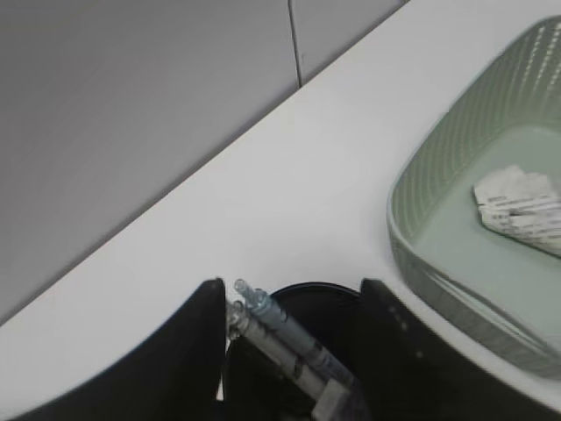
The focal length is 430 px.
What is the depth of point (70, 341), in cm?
32.0
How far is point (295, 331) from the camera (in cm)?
20.7
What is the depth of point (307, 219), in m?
0.341
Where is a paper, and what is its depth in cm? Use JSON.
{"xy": [519, 202], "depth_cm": 29.7}
